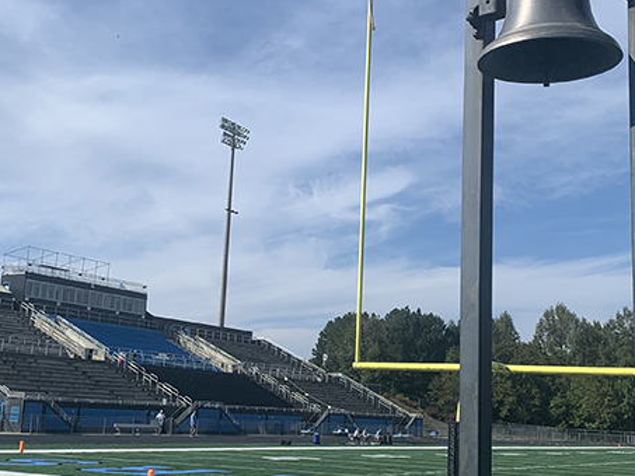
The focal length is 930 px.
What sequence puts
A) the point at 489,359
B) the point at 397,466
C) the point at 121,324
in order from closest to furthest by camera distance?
the point at 489,359, the point at 397,466, the point at 121,324

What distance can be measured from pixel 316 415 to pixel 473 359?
50.3m

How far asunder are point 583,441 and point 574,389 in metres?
7.87

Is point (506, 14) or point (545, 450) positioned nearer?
point (506, 14)

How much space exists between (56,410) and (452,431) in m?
36.2

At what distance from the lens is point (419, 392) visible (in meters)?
78.5

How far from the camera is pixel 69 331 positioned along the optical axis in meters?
54.5

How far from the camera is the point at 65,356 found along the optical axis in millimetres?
50244

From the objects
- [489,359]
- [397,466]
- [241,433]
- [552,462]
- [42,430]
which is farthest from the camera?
[241,433]

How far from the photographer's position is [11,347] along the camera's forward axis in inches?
1874

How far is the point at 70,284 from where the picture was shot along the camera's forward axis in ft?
200

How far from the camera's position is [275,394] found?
55954 millimetres

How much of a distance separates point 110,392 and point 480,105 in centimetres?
4212

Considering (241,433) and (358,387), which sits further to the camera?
(358,387)

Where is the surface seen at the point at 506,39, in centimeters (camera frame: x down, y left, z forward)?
(-104, -100, 480)

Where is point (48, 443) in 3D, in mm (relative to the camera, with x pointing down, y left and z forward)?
(6794, 8931, 31441)

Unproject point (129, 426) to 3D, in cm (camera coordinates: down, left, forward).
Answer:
(831, 830, 4177)

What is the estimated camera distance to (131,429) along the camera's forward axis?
4175cm

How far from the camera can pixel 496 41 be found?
4873 mm

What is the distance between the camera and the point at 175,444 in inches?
1335

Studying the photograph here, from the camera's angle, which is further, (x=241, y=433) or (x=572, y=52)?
(x=241, y=433)

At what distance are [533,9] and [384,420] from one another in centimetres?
5441

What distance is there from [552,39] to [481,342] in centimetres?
160
